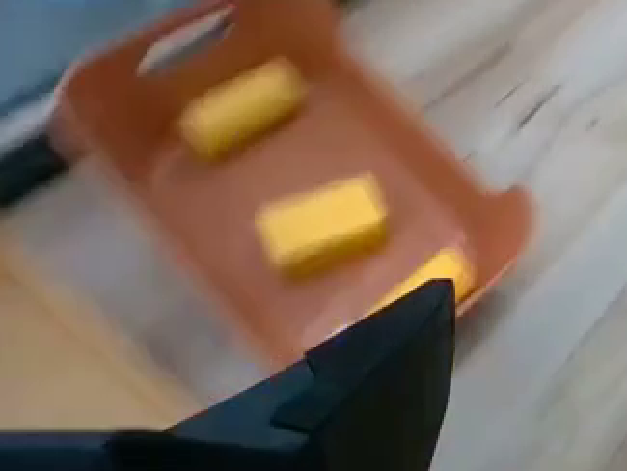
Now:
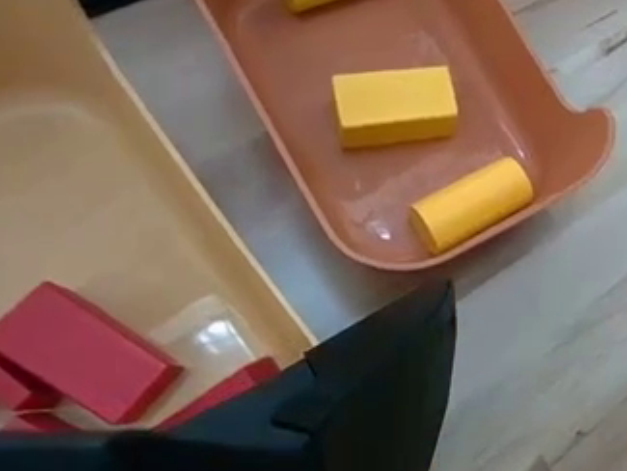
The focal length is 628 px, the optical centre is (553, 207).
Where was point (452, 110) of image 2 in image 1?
[380, 216]
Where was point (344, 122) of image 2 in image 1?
[277, 252]
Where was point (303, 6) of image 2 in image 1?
[216, 151]
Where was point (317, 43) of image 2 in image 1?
[237, 182]
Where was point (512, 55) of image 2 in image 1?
[427, 151]
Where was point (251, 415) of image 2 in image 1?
on the gripper
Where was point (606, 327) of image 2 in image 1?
[578, 390]
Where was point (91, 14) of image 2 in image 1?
[7, 206]
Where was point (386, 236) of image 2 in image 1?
hidden
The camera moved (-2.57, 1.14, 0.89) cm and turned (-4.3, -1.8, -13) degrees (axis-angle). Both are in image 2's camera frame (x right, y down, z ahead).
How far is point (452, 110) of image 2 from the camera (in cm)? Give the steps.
Match in image 1: (380, 216)
Lens distortion: small
With the camera's turn undone = (380, 216) rotated by (4.3, 1.8, 13) degrees = (408, 133)
Disparity in x = 408 − 452 = -44 px
Pixels from centre = 408 − 553 = -145 px
Depth = (focal length × move right − pixels from centre × move ahead) / disparity = (628 × (-2.57) − (-145) × 0.89) / (-44) = (-1613.96 − (-129.05)) / (-44) = -1484.91 / (-44) = 33.7 cm
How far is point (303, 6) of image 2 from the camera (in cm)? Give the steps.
Match in image 1: (216, 151)
Lens distortion: small
With the camera's turn undone = (216, 151) rotated by (4.3, 1.8, 13) degrees = (263, 32)
Disparity in x = 263 − 303 = -40 px
Pixels from centre = 263 − 553 = -290 px
Depth = (focal length × move right − pixels from centre × move ahead) / disparity = (628 × (-2.57) − (-290) × 0.89) / (-40) = (-1613.96 − (-258.1)) / (-40) = -1355.86 / (-40) = 33.9 cm
